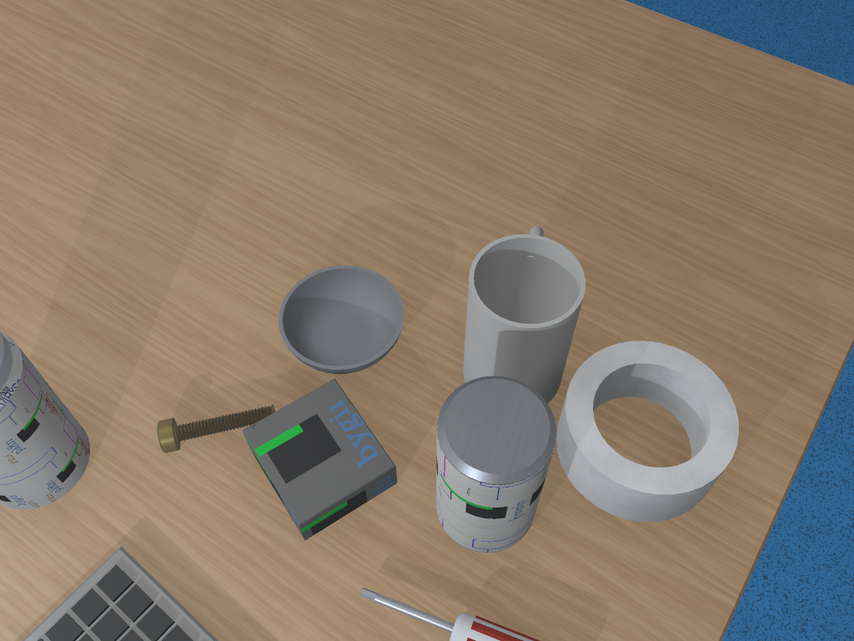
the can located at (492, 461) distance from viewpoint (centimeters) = 44.2
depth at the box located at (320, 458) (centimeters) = 54.3
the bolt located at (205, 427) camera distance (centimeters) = 57.2
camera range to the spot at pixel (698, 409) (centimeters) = 55.8
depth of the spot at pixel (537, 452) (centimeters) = 44.5
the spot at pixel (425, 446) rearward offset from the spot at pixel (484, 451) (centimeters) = 13.5
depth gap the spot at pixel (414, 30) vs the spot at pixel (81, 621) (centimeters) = 32.9
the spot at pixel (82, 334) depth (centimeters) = 63.3
